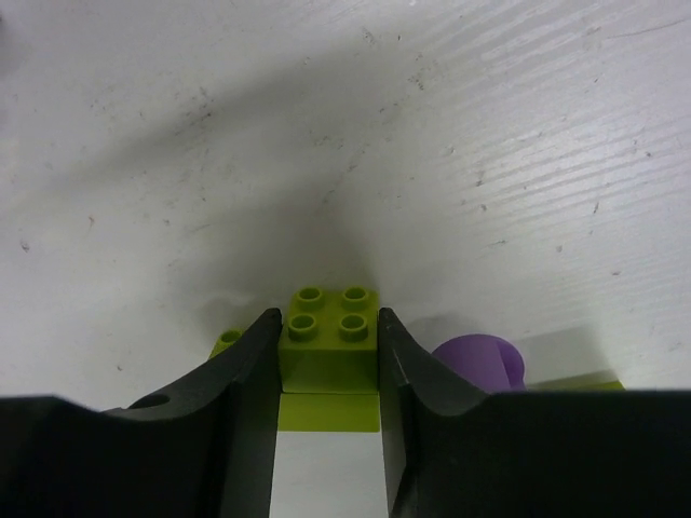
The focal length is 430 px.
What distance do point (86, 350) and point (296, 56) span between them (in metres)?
0.152

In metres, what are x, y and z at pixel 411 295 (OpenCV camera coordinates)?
(0.023, 0.012, 0.155)

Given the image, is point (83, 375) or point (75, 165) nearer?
point (75, 165)

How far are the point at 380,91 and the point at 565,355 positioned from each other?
12.0 cm

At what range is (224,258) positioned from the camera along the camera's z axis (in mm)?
154

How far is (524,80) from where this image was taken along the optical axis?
11.6cm

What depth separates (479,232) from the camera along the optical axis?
0.140 m

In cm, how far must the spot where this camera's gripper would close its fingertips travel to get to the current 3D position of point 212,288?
4.8

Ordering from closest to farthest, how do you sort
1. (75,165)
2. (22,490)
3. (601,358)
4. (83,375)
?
(22,490), (75,165), (601,358), (83,375)

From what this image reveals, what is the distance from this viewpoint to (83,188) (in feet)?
0.473

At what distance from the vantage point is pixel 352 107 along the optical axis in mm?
124

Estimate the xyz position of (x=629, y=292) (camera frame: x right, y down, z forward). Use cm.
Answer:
(9.8, 1.1, 14.6)

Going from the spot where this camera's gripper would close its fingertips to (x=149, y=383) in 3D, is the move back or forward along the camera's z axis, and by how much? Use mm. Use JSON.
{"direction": "forward", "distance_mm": 42}

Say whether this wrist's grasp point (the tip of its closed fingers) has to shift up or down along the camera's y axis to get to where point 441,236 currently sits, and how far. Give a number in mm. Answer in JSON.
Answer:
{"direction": "up", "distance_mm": 28}

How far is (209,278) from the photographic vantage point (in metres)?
0.159

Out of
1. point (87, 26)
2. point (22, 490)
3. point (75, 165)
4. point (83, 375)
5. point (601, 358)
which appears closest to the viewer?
point (22, 490)

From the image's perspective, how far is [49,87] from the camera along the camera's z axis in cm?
12.8

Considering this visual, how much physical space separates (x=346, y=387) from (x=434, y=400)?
2.74 inches

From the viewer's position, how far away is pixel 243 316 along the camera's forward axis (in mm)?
166

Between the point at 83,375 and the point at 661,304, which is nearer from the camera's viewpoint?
the point at 661,304

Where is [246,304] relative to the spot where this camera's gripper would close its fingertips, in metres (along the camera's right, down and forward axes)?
(-0.033, -0.003, 0.014)

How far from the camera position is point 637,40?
0.110m

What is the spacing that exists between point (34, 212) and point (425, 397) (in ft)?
0.504

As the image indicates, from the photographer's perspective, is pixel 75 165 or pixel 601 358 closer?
pixel 75 165

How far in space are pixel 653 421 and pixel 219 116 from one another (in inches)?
5.02

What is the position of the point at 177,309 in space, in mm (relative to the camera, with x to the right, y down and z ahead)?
(-67, 19, 167)

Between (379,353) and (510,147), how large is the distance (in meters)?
0.072
